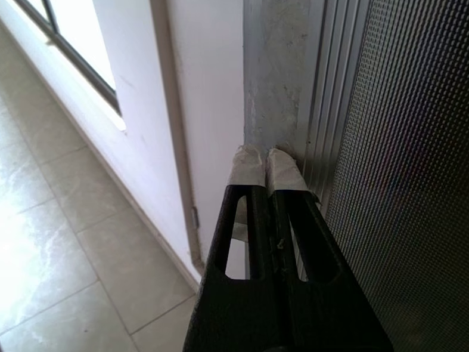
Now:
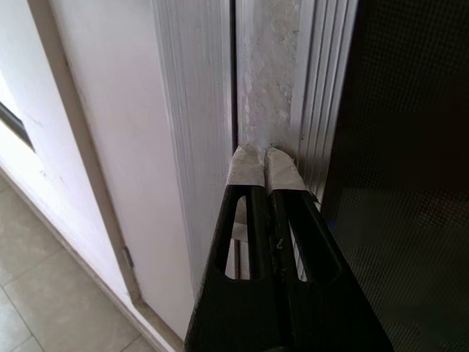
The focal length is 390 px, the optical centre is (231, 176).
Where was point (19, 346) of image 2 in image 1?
[87, 287]
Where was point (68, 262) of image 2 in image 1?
[134, 220]
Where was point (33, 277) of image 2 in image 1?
[102, 229]
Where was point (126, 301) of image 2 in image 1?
[186, 260]
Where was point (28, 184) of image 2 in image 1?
[106, 143]
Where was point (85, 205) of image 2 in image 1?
[162, 164]
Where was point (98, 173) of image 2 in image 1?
[180, 134]
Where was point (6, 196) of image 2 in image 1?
[83, 154]
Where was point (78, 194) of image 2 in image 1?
[157, 153]
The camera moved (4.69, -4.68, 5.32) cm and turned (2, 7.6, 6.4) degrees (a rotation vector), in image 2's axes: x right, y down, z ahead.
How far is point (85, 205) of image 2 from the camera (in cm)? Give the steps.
Same point in image 1: (162, 164)
Lens distortion: small
Without the rotation = (162, 164) rotated by (-2, -7.6, -6.4) degrees = (107, 188)
Shift in x = 107 - 85 = 22 px
Pixels from centre = 107 - 231 = -124 px
Depth = (focal length * move right - pixels from centre * move ahead) / shift = (390 * 4.69 - (-124) * 5.32) / 22 = (1829.1 - (-659.68)) / 22 = 2488.78 / 22 = 113.1 cm
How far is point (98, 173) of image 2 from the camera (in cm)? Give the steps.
Same point in image 1: (180, 134)
Lens distortion: small
Without the rotation = (180, 134) rotated by (-2, -7.6, -6.4) degrees = (123, 156)
Shift in x = 123 - 98 = 25 px
Pixels from centre = 123 - 231 = -108 px
Depth = (focal length * move right - pixels from centre * move ahead) / shift = (390 * 4.69 - (-108) * 5.32) / 25 = (1829.1 - (-574.56)) / 25 = 2403.66 / 25 = 96.1 cm
